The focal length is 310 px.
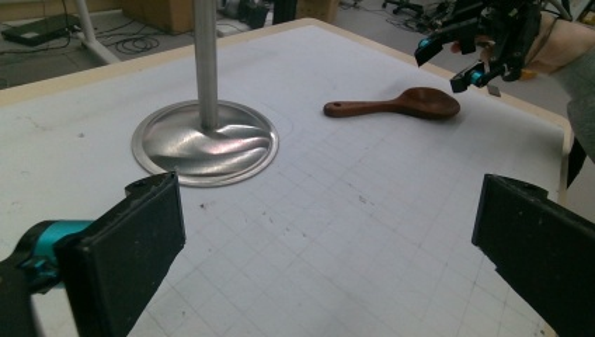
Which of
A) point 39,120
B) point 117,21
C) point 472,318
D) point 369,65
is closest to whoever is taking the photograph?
point 472,318

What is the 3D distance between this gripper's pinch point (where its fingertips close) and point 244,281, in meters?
0.134

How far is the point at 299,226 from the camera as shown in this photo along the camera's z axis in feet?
0.849

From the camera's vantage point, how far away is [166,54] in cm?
46.4

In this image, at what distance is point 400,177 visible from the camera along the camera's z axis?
32.8 centimetres

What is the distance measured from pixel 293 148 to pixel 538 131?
0.396m

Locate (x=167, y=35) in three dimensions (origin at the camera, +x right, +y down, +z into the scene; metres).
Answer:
(-0.900, -0.918, 2.095)

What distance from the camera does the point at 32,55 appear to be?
1615 mm

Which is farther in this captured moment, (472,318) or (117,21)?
(117,21)

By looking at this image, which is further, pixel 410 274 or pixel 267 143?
pixel 267 143

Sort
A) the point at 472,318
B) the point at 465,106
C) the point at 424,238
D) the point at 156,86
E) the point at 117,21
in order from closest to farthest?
the point at 472,318
the point at 424,238
the point at 156,86
the point at 465,106
the point at 117,21

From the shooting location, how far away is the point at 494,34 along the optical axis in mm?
363

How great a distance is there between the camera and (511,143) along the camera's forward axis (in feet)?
1.381

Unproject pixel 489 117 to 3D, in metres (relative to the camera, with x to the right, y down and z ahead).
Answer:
(0.298, -0.080, 0.472)

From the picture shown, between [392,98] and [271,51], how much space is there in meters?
0.225

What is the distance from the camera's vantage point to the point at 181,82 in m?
0.408

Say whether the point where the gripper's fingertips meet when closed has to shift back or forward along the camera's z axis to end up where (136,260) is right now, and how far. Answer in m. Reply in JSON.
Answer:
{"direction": "back", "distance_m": 0.046}

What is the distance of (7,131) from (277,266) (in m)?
0.292

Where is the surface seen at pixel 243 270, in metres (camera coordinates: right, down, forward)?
(-0.040, 0.074, 0.222)

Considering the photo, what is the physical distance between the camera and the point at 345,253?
246 mm

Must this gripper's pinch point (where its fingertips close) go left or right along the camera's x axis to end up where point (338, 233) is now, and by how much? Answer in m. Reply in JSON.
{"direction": "right", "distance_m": 0.025}

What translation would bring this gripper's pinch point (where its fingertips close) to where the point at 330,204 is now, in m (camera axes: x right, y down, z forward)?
(0.021, 0.026, 0.170)

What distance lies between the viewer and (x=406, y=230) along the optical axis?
0.273 m

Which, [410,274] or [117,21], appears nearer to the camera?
[410,274]

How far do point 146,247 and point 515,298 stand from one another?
28.0 centimetres

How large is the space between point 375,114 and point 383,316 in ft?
0.913

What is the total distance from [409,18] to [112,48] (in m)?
3.019
